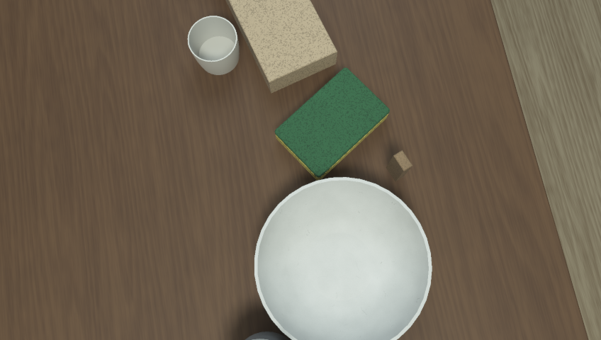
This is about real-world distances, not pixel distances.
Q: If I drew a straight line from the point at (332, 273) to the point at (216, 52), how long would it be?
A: 27.5 cm.
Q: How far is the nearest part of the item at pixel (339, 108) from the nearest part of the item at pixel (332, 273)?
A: 2.0 cm.
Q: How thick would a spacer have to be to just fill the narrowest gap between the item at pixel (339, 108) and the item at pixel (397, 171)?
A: 3.8 cm.
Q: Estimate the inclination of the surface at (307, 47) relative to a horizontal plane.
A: 0 degrees.
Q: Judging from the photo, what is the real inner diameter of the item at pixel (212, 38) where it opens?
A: 5.0 cm.
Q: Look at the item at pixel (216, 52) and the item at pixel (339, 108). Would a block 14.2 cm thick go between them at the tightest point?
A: No.
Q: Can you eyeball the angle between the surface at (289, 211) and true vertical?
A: 28 degrees.
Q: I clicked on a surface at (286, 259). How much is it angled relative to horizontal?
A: 41 degrees.
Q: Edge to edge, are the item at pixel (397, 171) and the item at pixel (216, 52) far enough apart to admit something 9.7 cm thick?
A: Yes.
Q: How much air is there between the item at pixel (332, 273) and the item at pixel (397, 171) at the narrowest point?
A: 2.4 cm.
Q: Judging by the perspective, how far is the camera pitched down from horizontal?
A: 78 degrees.
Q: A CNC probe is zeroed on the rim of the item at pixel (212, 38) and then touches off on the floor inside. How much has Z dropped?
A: 4.0 cm.
